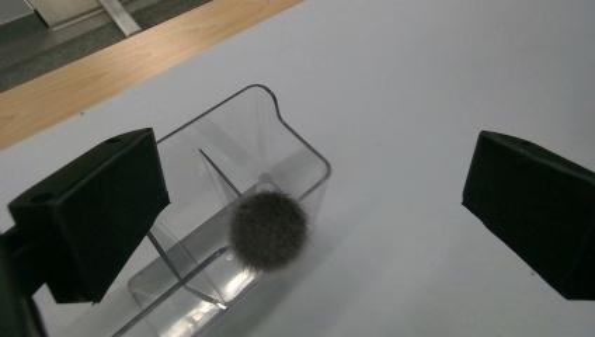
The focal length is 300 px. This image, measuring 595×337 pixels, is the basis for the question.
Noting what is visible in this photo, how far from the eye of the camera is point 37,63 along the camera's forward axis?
3.918ft

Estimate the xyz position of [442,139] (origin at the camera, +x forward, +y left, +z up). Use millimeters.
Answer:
(268, -130, 25)

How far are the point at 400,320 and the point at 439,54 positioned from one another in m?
0.269

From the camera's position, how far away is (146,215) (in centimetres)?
8.2

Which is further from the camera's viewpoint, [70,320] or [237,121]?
[70,320]

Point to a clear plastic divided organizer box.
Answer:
(295,143)

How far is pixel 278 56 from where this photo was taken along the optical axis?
316 millimetres

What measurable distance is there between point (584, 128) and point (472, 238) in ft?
0.554

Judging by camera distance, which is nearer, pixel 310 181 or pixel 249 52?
pixel 310 181

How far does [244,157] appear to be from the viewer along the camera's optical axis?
20.0 centimetres

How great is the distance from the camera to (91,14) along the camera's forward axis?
1365mm

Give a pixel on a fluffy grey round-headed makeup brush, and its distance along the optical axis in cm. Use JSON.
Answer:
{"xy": [270, 230], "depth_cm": 9.2}

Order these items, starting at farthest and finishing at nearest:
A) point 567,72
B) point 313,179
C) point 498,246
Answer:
point 567,72
point 498,246
point 313,179

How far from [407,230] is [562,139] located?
17.6cm

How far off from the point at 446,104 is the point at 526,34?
0.523 feet

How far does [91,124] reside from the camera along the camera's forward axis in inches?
10.60

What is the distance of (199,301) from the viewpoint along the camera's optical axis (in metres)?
0.140

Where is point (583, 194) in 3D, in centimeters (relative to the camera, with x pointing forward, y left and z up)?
(5.9, -5.6, -0.5)

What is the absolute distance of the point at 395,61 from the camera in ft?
1.037
